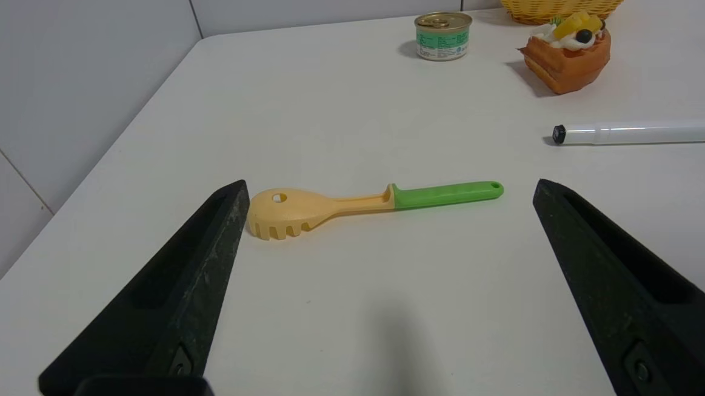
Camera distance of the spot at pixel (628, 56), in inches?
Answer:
16.9 in from the camera.
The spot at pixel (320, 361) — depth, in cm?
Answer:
It's roughly 20.0 cm from the lens.
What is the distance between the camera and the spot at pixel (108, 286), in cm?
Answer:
It's roughly 25.3 cm from the lens.
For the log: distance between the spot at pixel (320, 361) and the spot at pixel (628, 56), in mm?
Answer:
approx 468 mm
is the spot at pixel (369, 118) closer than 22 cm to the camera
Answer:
No
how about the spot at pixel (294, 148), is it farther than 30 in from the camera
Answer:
No
